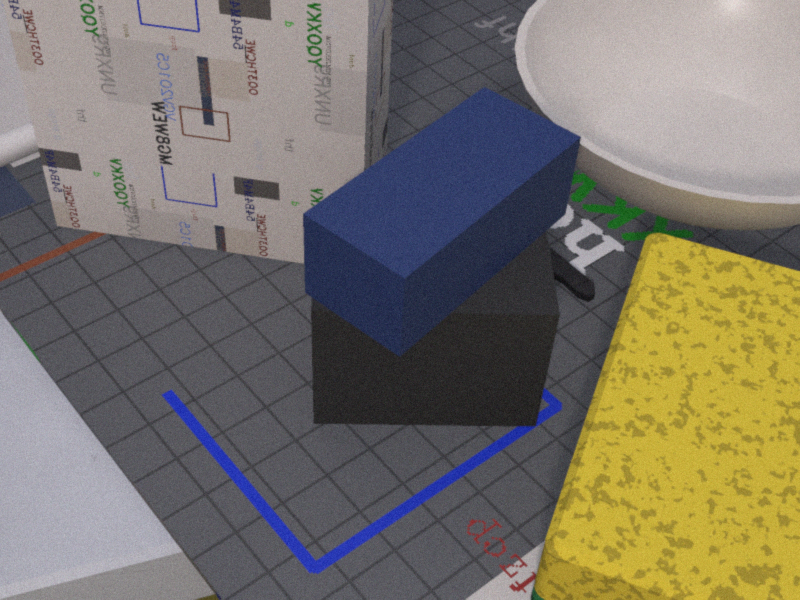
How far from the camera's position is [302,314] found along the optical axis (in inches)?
12.35

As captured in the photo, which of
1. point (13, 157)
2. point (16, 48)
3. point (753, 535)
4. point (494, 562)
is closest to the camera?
point (753, 535)

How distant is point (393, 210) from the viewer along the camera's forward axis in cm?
24.4

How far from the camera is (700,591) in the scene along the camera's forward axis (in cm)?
22.7

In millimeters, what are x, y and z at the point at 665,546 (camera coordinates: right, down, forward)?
(56, 52, 234)

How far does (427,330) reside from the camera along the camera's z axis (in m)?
0.252

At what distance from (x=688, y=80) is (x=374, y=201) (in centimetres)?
18.9

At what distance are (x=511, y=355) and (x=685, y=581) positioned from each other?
68 millimetres

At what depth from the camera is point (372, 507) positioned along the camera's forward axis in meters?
0.270

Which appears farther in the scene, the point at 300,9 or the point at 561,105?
the point at 561,105

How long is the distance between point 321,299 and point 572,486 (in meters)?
0.071

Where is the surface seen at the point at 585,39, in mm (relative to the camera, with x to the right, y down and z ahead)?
(64, -89, 381)

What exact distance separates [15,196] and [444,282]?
6.43 inches

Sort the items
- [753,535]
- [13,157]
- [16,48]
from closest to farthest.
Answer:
[753,535]
[16,48]
[13,157]

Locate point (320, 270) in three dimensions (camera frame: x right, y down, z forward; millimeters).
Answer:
(-18, -7, 250)

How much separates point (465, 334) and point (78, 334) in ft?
0.367

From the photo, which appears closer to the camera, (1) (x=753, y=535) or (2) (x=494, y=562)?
(1) (x=753, y=535)

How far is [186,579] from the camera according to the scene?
274mm

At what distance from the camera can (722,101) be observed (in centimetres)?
38.6

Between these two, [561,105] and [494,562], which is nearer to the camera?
[494,562]

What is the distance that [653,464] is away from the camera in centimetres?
24.9

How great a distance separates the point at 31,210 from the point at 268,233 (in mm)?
77

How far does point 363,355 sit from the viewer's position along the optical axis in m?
0.268
